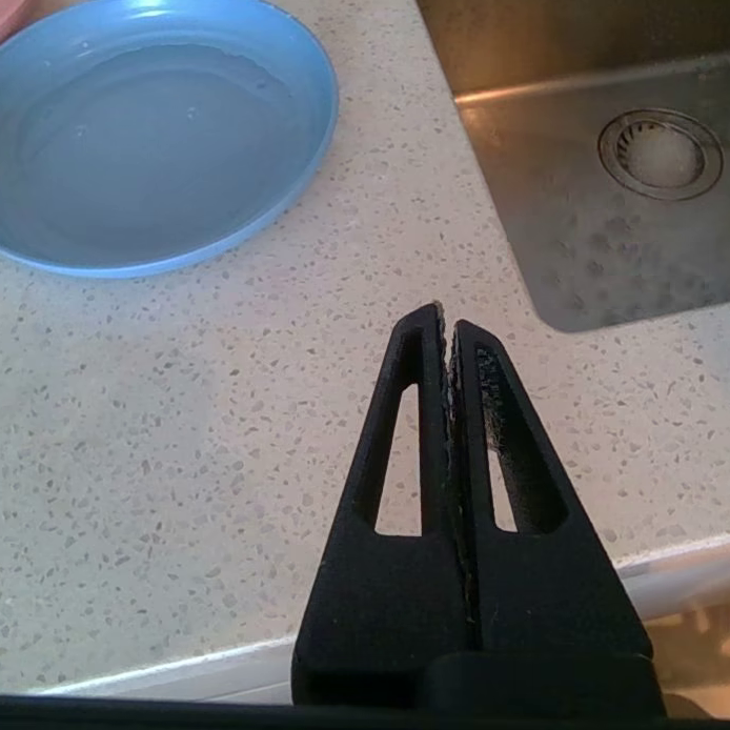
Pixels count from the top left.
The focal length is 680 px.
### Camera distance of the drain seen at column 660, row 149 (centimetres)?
61.6

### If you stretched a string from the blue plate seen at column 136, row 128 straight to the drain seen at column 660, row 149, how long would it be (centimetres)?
46.1

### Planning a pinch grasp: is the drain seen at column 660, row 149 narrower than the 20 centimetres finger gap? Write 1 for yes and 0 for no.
1

